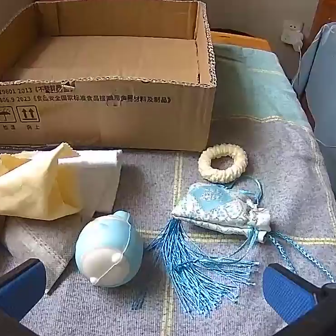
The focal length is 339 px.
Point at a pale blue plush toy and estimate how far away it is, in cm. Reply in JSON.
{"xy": [109, 248], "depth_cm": 20.4}
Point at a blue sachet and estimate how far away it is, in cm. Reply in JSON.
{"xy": [219, 208], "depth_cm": 25.3}
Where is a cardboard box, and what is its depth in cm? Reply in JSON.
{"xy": [85, 111], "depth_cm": 28.2}
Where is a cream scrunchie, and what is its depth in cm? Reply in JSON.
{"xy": [222, 162], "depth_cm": 31.6}
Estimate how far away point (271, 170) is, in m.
0.310
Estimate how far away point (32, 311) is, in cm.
21.4
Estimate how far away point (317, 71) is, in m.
1.017
